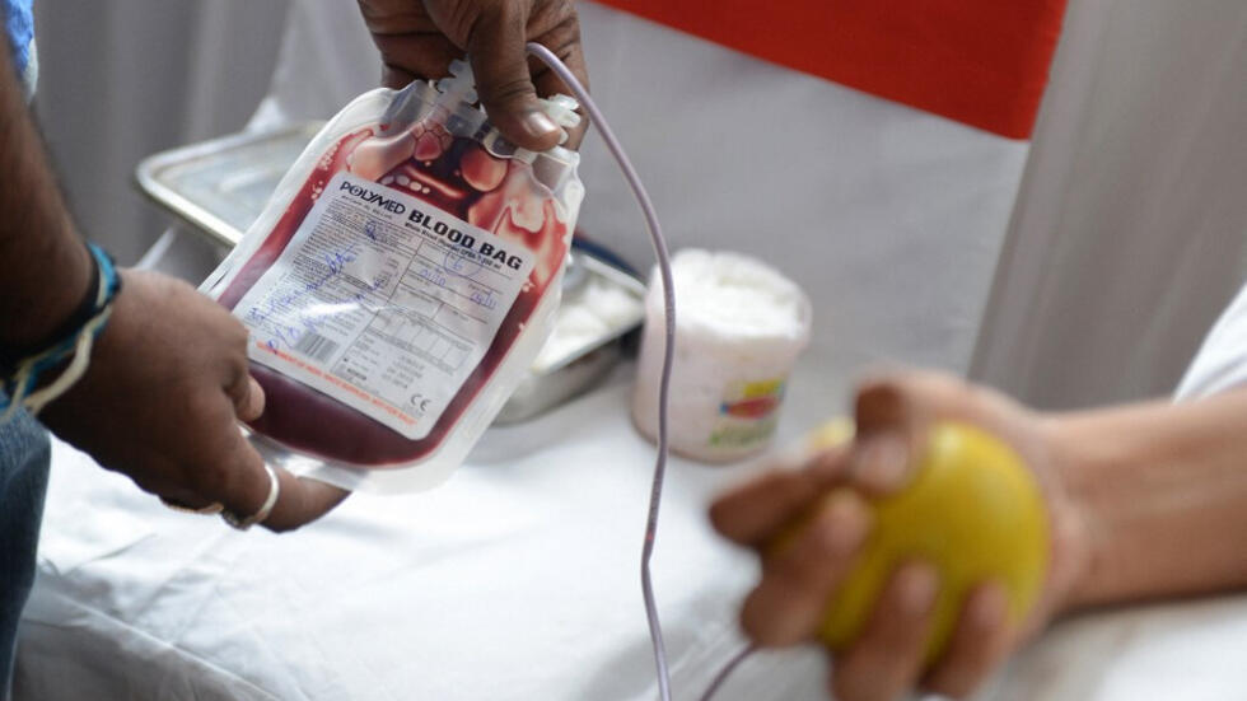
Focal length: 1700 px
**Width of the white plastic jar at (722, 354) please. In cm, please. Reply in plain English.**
From the image, the width of the white plastic jar at (722, 354) is estimated at 10.1 cm.

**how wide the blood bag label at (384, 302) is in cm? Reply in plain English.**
The blood bag label at (384, 302) is roughly 9.8 cm across.

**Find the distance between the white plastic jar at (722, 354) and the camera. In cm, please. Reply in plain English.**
In this image, the depth of the white plastic jar at (722, 354) is roughly 80.5 cm.

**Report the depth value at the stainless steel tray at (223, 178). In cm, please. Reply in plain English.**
The picture puts the stainless steel tray at (223, 178) at a depth of 92.5 cm.

